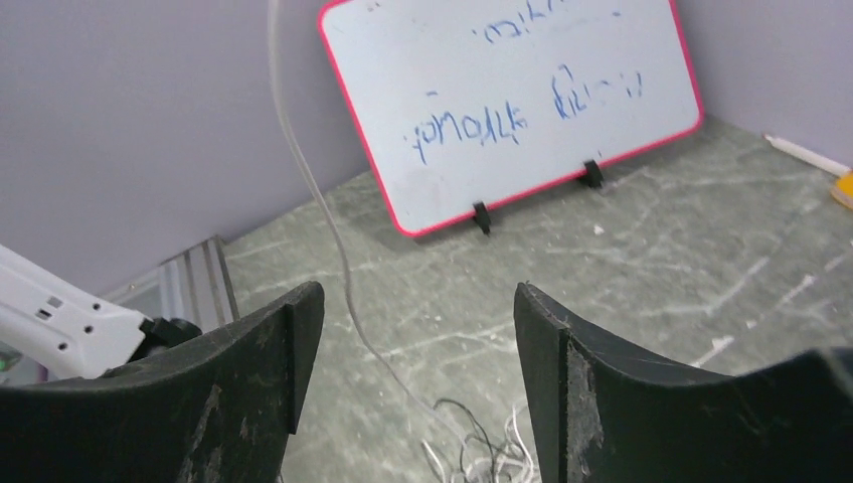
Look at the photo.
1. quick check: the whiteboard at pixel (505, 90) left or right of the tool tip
right
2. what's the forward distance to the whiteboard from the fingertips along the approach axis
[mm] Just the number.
406
